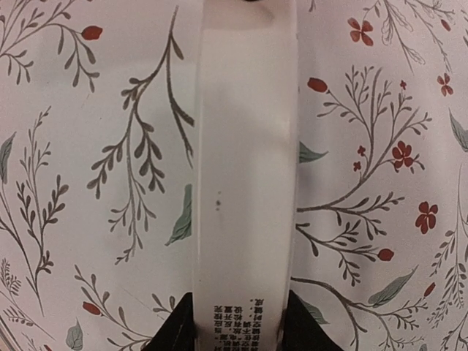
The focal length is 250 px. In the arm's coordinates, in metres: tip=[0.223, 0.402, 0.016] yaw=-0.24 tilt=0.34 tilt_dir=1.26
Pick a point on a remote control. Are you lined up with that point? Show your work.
Remote control: at (245, 146)
Spot straight below the gripper: (238, 303)
Error right in the picture ~ 0.003 m
Error up in the picture ~ 0.062 m
Picture right, in the arm's axes = (cos(yaw), sin(yaw)) = (cos(-0.24), sin(-0.24)) = (0.971, -0.238)
Picture up, in the arm's axes = (-sin(yaw), cos(yaw)) = (0.238, 0.971)
Move = error right * picture right + error up * picture up = 0.003 * (0.971, -0.238) + 0.062 * (0.238, 0.971) = (0.018, 0.059) m
Goal = tip + move = (0.223, 0.402) + (0.018, 0.059) = (0.241, 0.461) m
Length of the move = sqrt(0.018**2 + 0.059**2) = 0.062 m
Lined up (within 0.02 m)? 0.062 >= 0.02, so no
